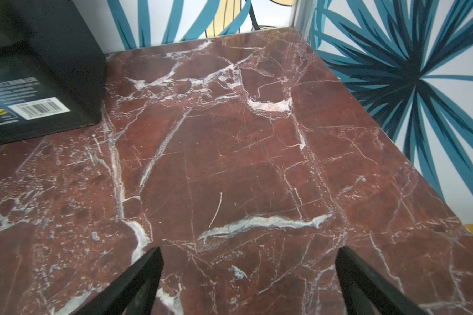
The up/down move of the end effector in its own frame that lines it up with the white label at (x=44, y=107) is 46 millimetres up.
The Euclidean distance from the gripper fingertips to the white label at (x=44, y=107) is 252 millimetres.
